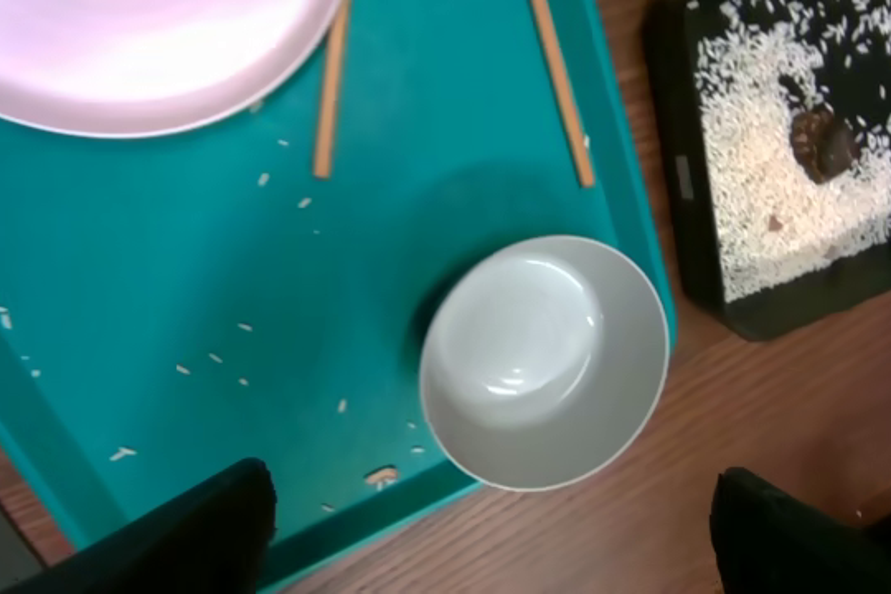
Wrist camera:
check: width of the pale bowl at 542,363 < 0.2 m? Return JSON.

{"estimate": true}

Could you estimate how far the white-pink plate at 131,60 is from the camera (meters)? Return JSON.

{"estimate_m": 0.21}

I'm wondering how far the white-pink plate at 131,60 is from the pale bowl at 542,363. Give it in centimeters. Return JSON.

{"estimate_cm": 23}

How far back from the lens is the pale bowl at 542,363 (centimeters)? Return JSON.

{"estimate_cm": 29}

